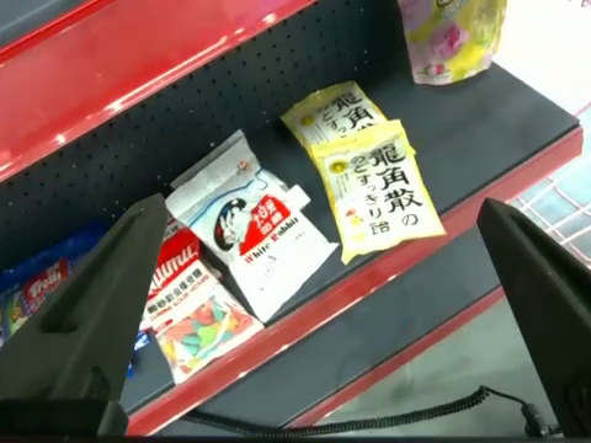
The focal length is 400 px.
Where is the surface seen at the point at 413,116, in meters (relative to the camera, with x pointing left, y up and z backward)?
(-0.179, 0.158, -0.614)

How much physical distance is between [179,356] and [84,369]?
453 mm

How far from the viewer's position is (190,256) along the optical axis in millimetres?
513

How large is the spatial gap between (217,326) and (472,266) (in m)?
0.611

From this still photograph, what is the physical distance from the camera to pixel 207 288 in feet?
1.648

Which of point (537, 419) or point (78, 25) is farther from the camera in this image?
point (537, 419)

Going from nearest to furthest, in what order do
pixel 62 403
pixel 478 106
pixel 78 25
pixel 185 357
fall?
1. pixel 62 403
2. pixel 78 25
3. pixel 185 357
4. pixel 478 106

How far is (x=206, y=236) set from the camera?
0.529m

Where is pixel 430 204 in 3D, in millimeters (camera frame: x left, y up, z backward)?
(-171, 20, -511)

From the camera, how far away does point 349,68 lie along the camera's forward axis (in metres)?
0.654

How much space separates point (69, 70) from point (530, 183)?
587mm

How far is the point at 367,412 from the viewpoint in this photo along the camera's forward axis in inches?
35.25

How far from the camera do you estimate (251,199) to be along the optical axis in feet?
1.775

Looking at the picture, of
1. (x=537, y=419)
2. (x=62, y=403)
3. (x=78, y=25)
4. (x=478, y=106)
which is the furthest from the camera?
(x=537, y=419)

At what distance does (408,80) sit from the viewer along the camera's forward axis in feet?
2.122

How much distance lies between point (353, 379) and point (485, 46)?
64.8 cm

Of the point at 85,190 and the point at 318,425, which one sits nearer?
the point at 85,190

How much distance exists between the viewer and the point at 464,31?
22.61 inches

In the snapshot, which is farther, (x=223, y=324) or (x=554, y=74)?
(x=554, y=74)

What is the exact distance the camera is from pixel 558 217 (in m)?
1.047

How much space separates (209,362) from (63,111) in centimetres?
39.2

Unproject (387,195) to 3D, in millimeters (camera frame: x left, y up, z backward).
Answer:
(-120, 34, -528)

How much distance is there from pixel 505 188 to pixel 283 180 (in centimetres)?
30.9
